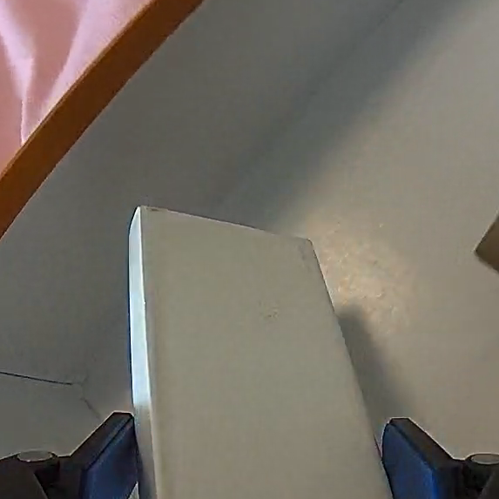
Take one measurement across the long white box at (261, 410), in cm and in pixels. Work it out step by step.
True span ≈ 5.1 cm
Edges: (134, 418), (364, 404)
Span in the image = sqrt((364 - 134)^2 + (418 - 404)^2) = 230 px
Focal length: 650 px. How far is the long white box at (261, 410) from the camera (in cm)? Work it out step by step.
Depth = focal length * true span / span in the image = 650 * 5.1 / 230 = 14.4 cm
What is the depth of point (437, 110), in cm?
24.2
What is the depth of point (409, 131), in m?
0.244
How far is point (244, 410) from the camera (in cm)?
13.4
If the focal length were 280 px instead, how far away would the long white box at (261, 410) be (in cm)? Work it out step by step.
Depth = focal length * true span / span in the image = 280 * 5.1 / 230 = 6.2 cm
